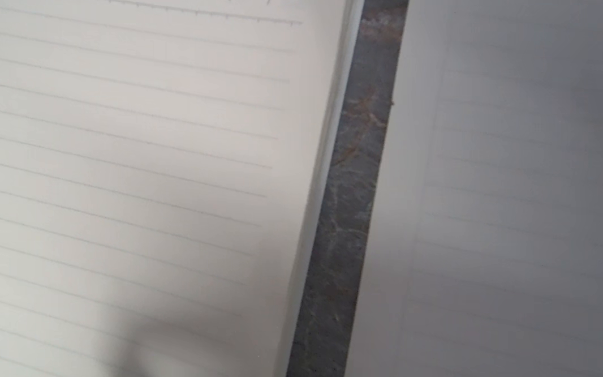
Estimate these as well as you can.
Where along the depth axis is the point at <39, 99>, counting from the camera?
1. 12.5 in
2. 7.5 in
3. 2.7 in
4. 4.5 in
4
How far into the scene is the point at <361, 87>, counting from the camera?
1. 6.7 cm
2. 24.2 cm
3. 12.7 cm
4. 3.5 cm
3
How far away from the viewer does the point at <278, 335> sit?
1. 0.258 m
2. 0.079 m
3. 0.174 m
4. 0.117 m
4
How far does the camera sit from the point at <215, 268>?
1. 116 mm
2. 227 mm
1
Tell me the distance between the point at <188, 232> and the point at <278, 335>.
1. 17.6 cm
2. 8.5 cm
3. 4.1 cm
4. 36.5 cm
3
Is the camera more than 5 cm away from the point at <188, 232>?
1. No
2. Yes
2
